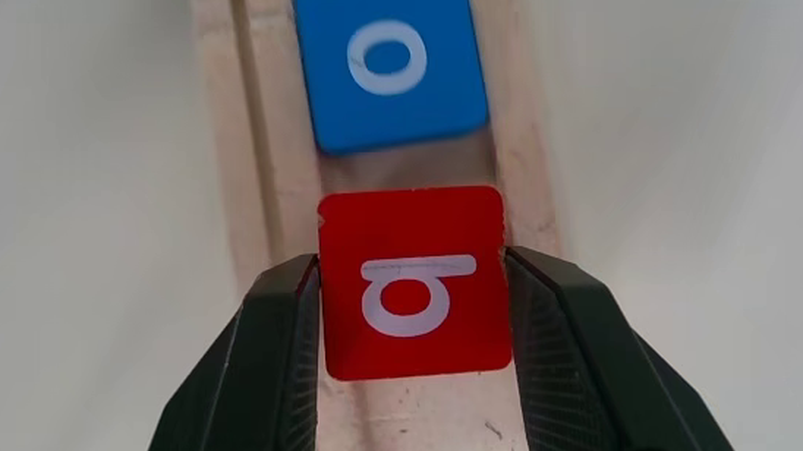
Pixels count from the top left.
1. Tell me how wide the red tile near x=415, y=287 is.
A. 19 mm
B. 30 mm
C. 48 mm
B.
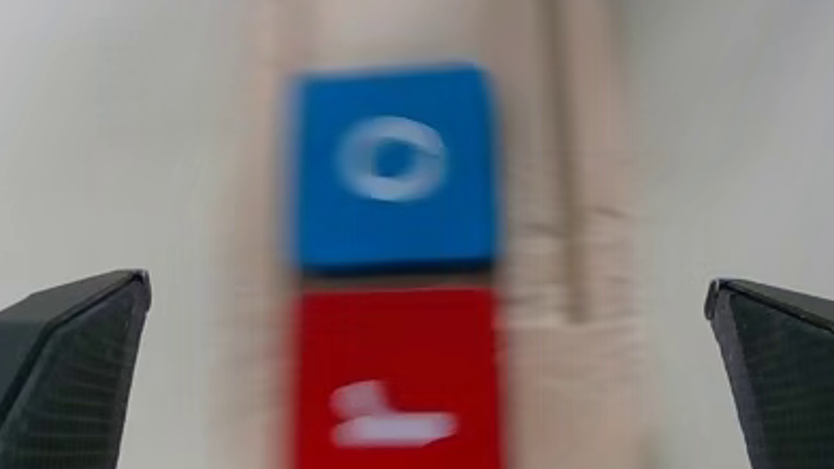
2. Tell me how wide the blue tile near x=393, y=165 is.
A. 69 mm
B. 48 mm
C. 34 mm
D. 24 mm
C.
